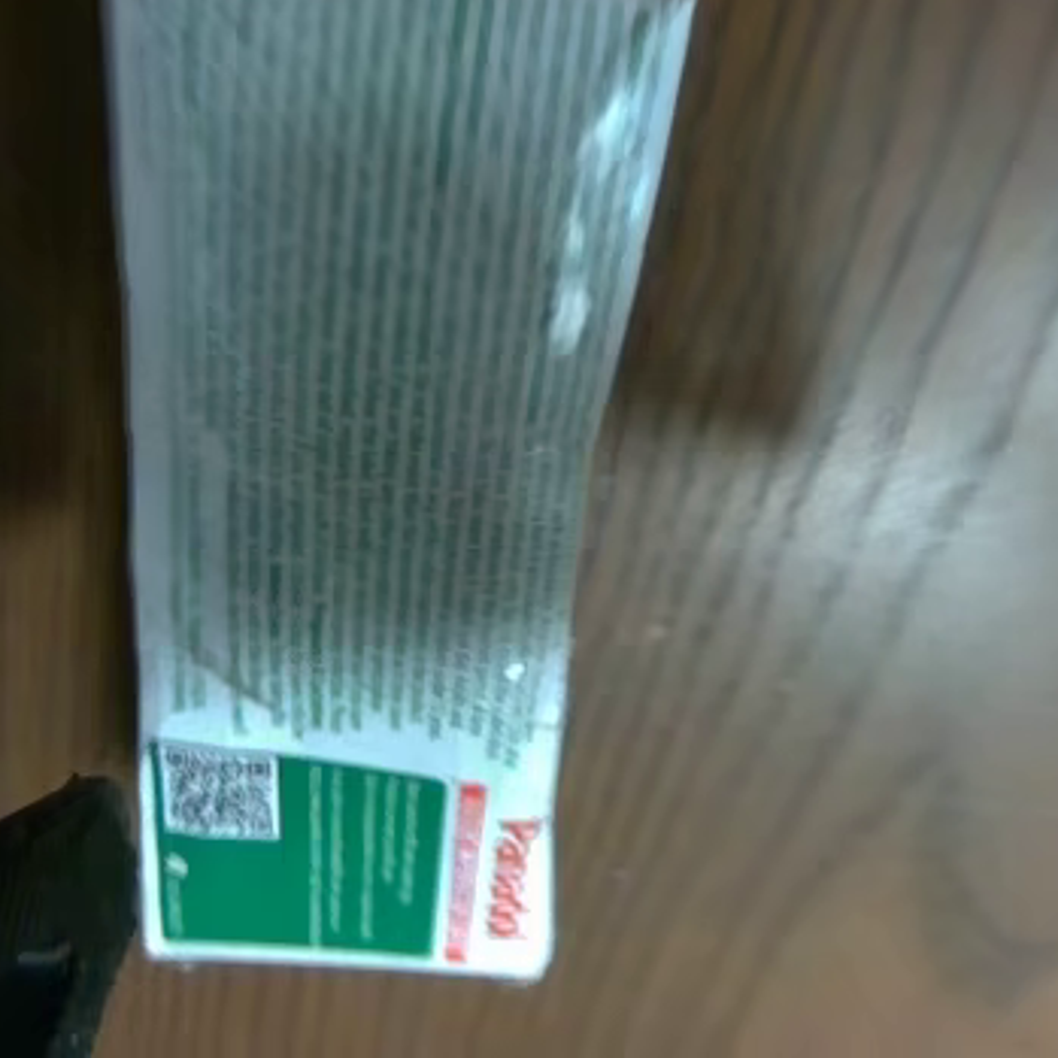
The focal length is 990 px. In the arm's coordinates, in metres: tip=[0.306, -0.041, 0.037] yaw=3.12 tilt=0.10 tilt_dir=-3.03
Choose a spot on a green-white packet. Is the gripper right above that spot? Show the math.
Green-white packet: pixel (392, 122)
Spot straight below the gripper: (580, 614)
Offset right in the picture: about -0.017 m
Offset up in the picture: about 0.067 m
Picture right, in the arm's axes = (cos(yaw), sin(yaw)) = (cos(3.12), sin(3.12)) = (-1.000, 0.022)
Picture up, in the arm's axes = (-sin(yaw), cos(yaw)) = (-0.022, -1.000)
Move = offset right * picture right + offset up * picture up = -0.017 * (-1.000, 0.022) + 0.067 * (-0.022, -1.000) = (0.016, -0.067) m
Target = tip + move = (0.306, -0.041) + (0.016, -0.067) = (0.322, -0.108) m
Distance to move = sqrt(0.016^2 + (-0.067)^2) = 0.069 m
Lined up (within 0.02 m)? 0.069 >= 0.02, so no
